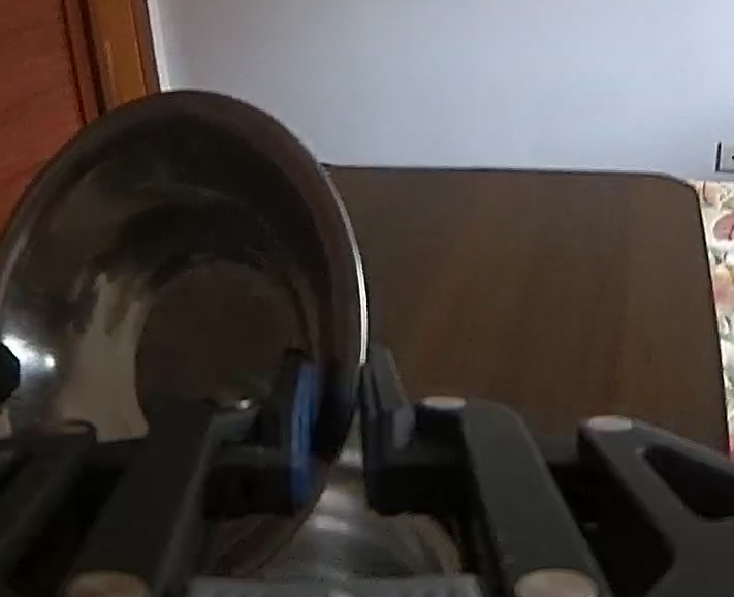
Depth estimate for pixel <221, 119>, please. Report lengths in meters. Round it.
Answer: 0.16
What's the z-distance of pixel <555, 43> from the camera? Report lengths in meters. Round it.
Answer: 1.91
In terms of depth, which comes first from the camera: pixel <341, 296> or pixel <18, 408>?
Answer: pixel <341, 296>
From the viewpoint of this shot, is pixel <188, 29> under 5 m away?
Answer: Yes
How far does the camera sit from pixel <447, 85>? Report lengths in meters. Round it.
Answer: 2.07
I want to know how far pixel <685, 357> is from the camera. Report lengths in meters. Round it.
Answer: 0.37
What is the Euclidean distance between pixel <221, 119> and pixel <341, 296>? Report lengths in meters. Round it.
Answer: 0.05
